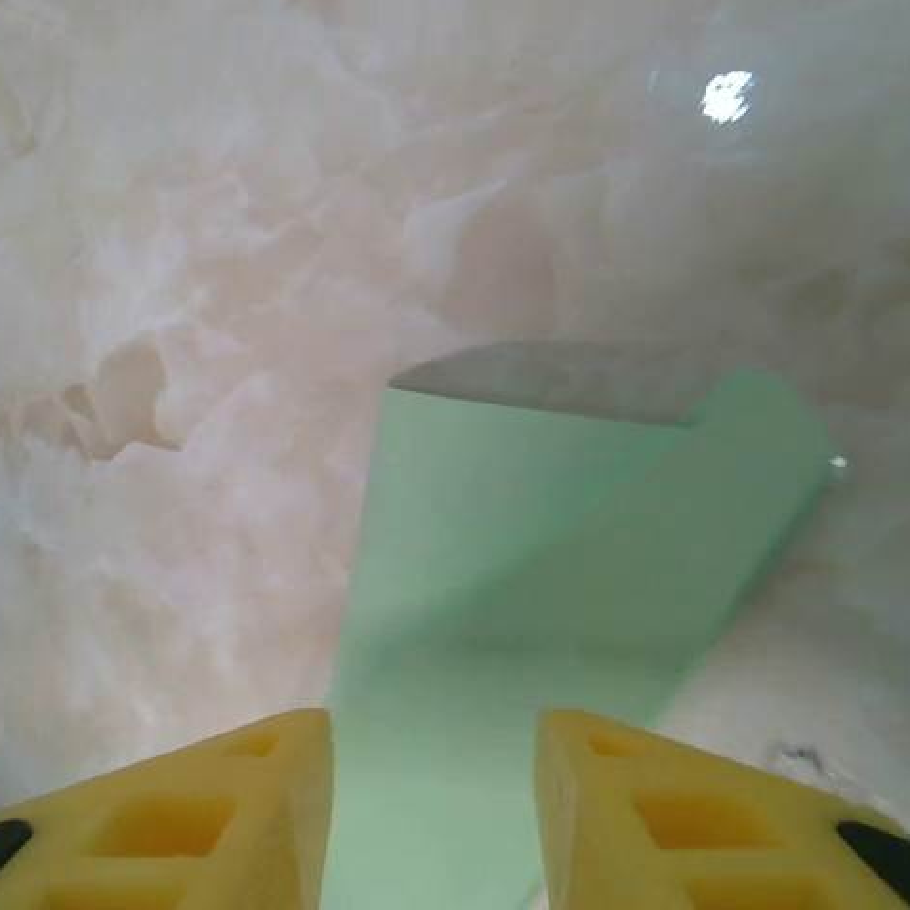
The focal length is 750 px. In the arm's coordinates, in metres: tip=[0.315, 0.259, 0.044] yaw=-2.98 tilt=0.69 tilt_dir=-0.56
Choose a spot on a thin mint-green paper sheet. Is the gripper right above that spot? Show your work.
Thin mint-green paper sheet: at (556, 558)
Where the gripper would land: (559, 663)
Gap right in the picture: about -0.001 m
Gap up in the picture: about 0.018 m
Picture right, in the arm's axes = (cos(yaw), sin(yaw)) = (cos(-2.98), sin(-2.98)) = (-0.987, -0.161)
Picture up, in the arm's axes = (-sin(yaw), cos(yaw)) = (0.161, -0.987)
Move = gap right * picture right + gap up * picture up = -0.001 * (-0.987, -0.161) + 0.018 * (0.161, -0.987) = (0.004, -0.018) m
Target = tip + move = (0.315, 0.259) + (0.004, -0.018) = (0.319, 0.241) m
Distance to move = sqrt(0.004^2 + (-0.018)^2) = 0.018 m
Lined up (within 0.02 m)? 0.018 < 0.02, so yes
